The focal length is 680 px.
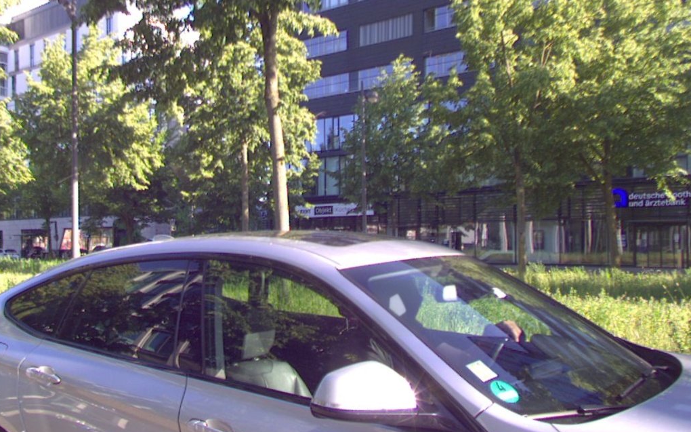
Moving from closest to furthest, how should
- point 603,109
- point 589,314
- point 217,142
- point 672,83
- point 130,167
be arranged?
point 589,314 < point 603,109 < point 217,142 < point 672,83 < point 130,167

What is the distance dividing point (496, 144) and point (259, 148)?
38.3 ft

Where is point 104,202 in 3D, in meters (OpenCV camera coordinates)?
(-15.78, -0.90, 42.41)

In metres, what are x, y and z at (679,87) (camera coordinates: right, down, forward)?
(12.71, -4.85, 29.19)

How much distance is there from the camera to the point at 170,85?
37.1ft

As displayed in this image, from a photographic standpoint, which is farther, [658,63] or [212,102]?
[658,63]

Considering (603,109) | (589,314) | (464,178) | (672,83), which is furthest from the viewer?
(672,83)

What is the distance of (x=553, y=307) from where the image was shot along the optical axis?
2.98 meters

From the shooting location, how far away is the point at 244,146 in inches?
984

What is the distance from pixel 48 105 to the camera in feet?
95.6

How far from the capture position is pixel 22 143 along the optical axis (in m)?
31.6

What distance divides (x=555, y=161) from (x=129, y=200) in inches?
1053

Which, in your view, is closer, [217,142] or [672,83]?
[217,142]

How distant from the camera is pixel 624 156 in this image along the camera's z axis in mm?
28033

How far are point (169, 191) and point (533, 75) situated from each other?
2556 cm

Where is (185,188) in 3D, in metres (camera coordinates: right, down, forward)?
(-9.48, -1.56, 39.24)

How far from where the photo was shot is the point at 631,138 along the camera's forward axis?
91.8ft

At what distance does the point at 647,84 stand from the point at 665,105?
1.01 metres

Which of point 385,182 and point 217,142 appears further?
point 385,182

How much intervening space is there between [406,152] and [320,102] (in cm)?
2133

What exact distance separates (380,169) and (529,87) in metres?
15.7

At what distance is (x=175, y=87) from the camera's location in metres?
11.4

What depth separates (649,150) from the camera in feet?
92.5
